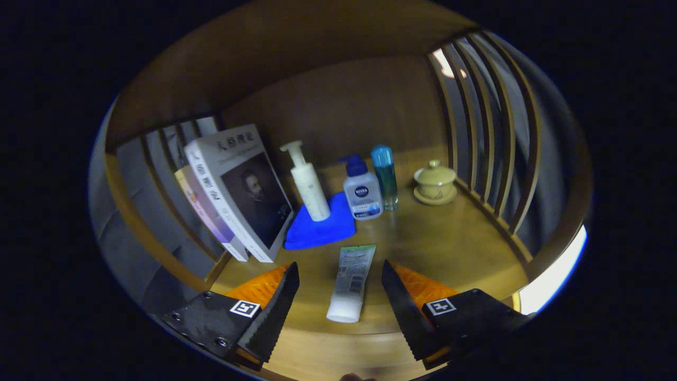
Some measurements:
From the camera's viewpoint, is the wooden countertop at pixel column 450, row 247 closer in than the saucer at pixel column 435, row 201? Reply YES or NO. YES
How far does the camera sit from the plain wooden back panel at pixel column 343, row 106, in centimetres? 27.6 centimetres
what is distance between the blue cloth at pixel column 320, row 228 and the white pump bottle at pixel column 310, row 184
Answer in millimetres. 89 millimetres
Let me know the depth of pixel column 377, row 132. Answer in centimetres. 29.7 centimetres
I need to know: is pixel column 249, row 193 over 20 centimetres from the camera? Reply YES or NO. YES
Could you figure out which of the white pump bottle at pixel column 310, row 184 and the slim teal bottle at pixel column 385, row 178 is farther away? the white pump bottle
